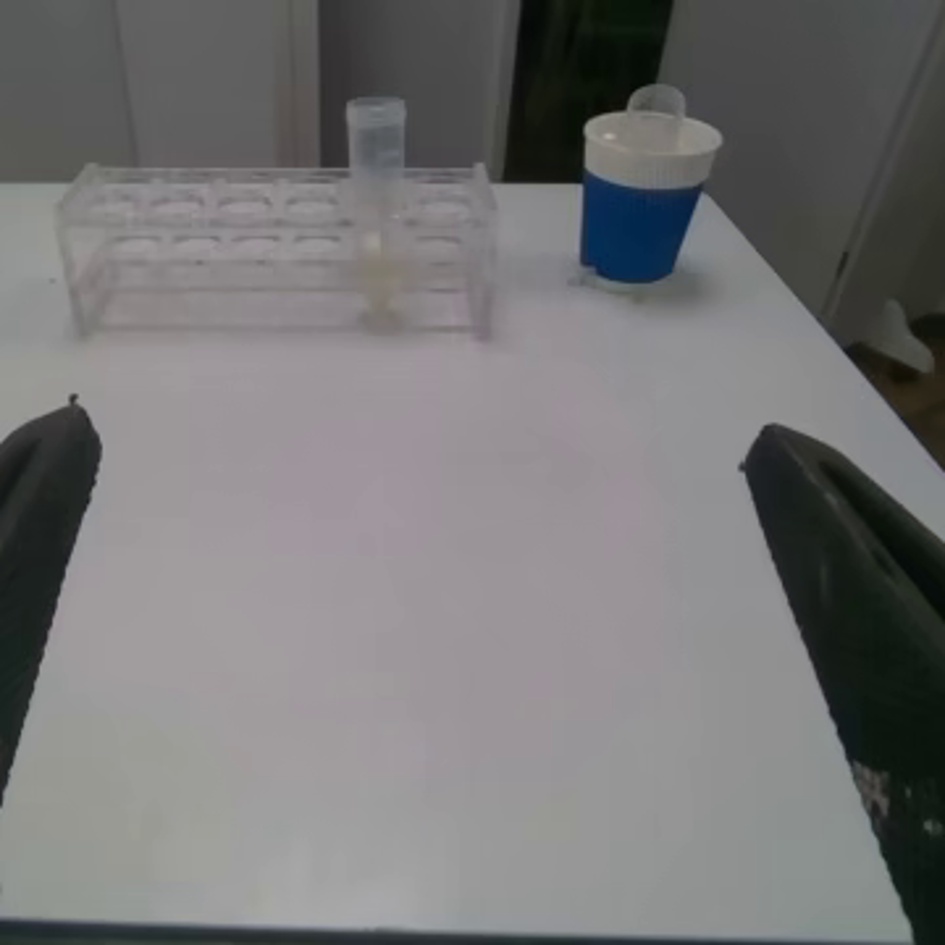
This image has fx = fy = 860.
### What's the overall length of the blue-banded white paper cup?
11.4 centimetres.

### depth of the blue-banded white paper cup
48.7 centimetres.

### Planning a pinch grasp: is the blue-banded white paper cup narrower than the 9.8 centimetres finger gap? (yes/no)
Yes.

